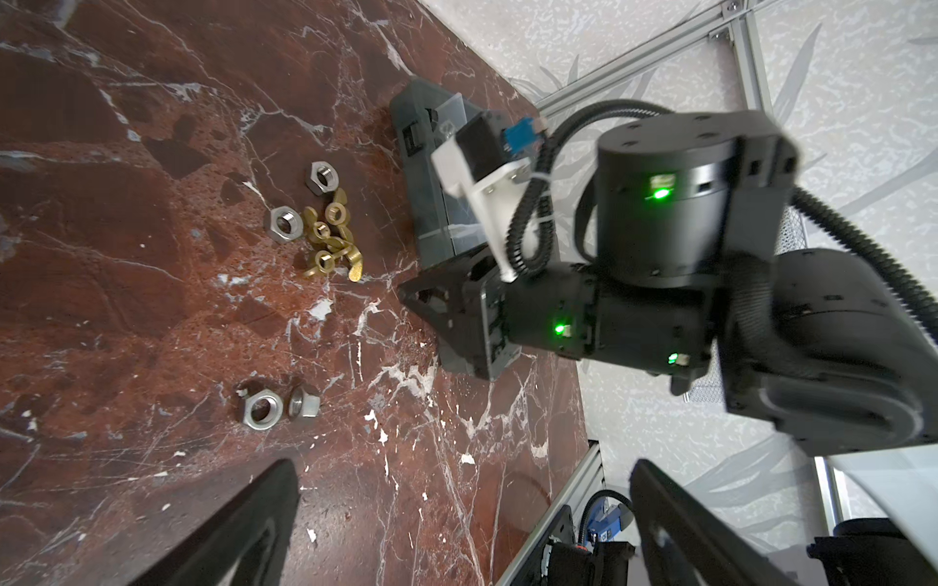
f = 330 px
How far does the paler hex nut near 281,220 sit to either side of the jaws? Report lengths in meters.
Answer:
From here, 0.141 m left.
Is the gripper going to be short of the paler hex nut near 281,220 even after moving 0.4 m in the direction it points? Reply YES or NO.
Answer:
NO.
What up/down adjustment of the end effector, in its own frame, centers it on the paler hex nut near 281,220? Report lengths in meters.
Answer:
Roughly 0.019 m up.
